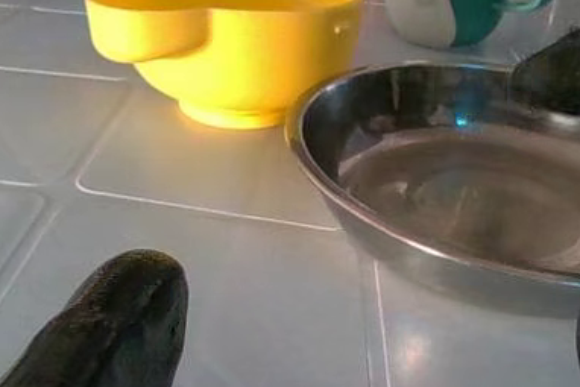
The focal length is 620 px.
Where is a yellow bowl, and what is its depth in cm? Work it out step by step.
Pixel: (231, 34)
Edge pixels: (93, 41), (356, 41)
Apparent size = 356 − 93 = 263 px
True size ≈ 10.3 cm
Distance = focal length × true size / apparent size = 620 × 10.3 / 263 = 24.3 cm
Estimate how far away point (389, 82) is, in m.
0.26
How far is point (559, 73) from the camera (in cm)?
21.0
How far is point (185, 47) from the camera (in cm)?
22.7
